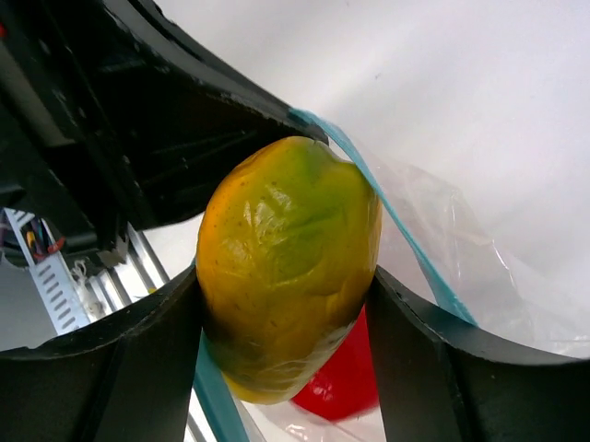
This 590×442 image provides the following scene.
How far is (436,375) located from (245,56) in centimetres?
36.6

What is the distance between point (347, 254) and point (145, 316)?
58 mm

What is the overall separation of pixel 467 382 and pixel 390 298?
48 mm

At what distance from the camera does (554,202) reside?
276 mm

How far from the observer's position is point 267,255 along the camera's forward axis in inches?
4.06

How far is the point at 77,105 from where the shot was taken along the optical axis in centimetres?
9.5

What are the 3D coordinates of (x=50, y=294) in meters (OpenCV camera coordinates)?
(-0.257, 0.074, 0.375)

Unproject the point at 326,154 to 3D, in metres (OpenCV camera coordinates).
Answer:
(0.011, -0.023, 0.119)

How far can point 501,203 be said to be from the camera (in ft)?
0.936

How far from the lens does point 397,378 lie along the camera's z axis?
0.332 feet

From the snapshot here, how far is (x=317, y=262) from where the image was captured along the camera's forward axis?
0.346 ft

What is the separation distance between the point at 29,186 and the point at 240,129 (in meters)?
0.067

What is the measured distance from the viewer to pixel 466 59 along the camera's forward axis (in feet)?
1.025

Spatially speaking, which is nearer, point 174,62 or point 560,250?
point 174,62

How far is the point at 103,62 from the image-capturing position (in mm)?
95

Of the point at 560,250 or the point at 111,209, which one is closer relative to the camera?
the point at 111,209

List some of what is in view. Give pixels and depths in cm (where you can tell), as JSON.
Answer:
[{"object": "red tomato ball", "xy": [349, 385]}, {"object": "yellow-orange mango", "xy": [286, 257], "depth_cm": 10.3}]

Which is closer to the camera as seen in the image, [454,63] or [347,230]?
[347,230]
